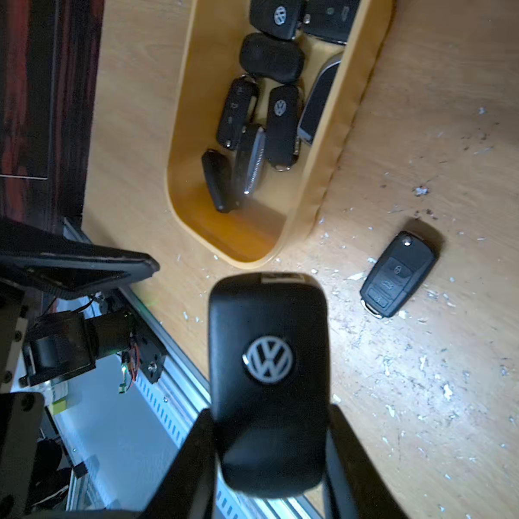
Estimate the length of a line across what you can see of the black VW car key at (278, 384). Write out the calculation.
Real size ~ 3.2 cm
Opposite edges: (210, 387), (329, 382)
Apparent size = sqrt((329 - 210)**2 + (387 - 382)**2) = 119 px
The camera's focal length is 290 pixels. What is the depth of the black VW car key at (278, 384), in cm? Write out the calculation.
Depth = focal length * real size / apparent size = 290 * 3.2 / 119 = 7.8 cm
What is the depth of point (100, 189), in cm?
53.2
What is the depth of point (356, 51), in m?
0.177
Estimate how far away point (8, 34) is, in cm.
45.9
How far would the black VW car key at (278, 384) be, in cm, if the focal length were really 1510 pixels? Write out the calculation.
Depth = focal length * real size / apparent size = 1510 * 3.2 / 119 = 40.6 cm
